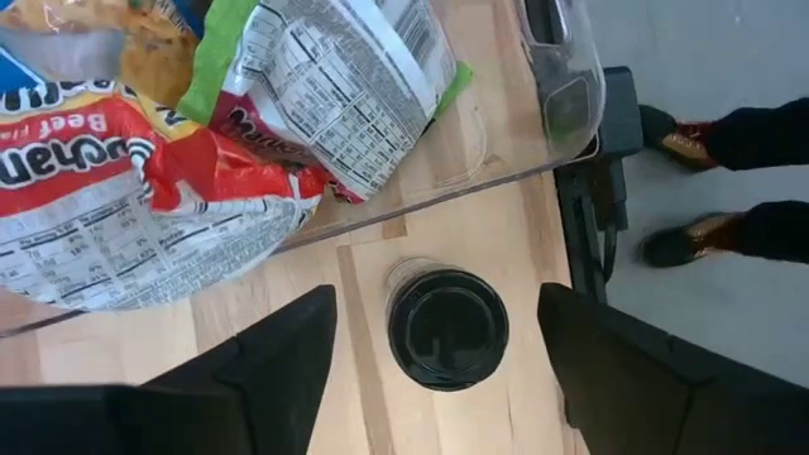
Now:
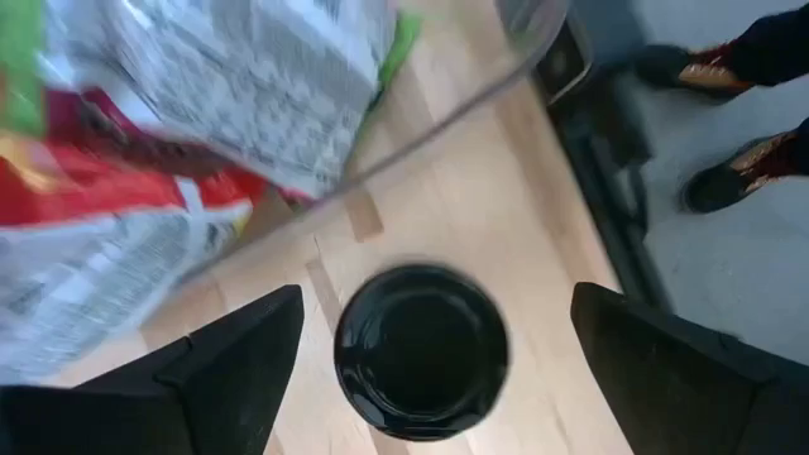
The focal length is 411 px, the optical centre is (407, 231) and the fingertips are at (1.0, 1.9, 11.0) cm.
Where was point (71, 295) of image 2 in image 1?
[207, 246]
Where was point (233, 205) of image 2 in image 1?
[313, 196]
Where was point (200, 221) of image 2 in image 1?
[298, 206]
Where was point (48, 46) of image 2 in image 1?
[233, 61]
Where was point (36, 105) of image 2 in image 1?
[209, 100]
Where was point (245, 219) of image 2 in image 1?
[316, 207]
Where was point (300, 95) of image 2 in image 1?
[384, 124]
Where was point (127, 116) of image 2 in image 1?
[261, 118]
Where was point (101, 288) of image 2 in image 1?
[229, 245]
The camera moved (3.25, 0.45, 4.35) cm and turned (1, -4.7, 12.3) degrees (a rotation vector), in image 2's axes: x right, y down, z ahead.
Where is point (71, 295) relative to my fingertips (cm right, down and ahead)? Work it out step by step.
Match in image 1: (207, 246)
Lens distortion: small
With the camera's turn undone = (207, 246) rotated by (-1, 4.7, -12.3) degrees = (255, 290)
Parallax in x = 255 - 71 = 184 px
Pixels from centre = 255 - 407 = -152 px
Depth = (focal length × move right - pixels from centre × move ahead) / parallax = (411 × 3.25 - (-152) × 4.35) / 184 = (1335.75 - (-661.2)) / 184 = 1996.95 / 184 = 10.9 cm
Right of the camera = (x - centre x) × depth / focal length = (71 - 407) × 10.9 / 411 = -8.9 cm
Down from the camera = (y - centre y) × depth / focal length = (295 - 231) × 10.9 / 411 = 1.7 cm
Offset = (right, down, depth) - fingertips = (-8.9, 1.7, 10.9) - (1.0, 1.9, 11.0) = (-9.9, -0.2, -0.1) cm
Is that point where the fingertips would close? no
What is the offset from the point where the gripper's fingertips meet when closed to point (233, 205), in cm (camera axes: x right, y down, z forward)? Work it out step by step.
Match in image 1: (313, 196)
Lens distortion: small
With the camera's turn undone = (313, 196) rotated by (-1, 4.7, -12.3) degrees = (343, 221)
Parallax in x = 343 - 233 = 110 px
Pixels from centre = 343 - 407 = -64 px
Depth = (focal length × move right - pixels from centre × move ahead) / parallax = (411 × 3.25 - (-64) × 4.35) / 110 = (1335.75 - (-278.4)) / 110 = 1614.15 / 110 = 14.7 cm
Right of the camera = (x - centre x) × depth / focal length = (233 - 407) × 14.7 / 411 = -6.2 cm
Down from the camera = (y - centre y) × depth / focal length = (205 - 231) × 14.7 / 411 = -0.9 cm
Offset = (right, down, depth) - fingertips = (-6.2, -0.9, 14.7) - (1.0, 1.9, 11.0) = (-7.2, -2.8, 3.7) cm
Is that point where the fingertips would close? no
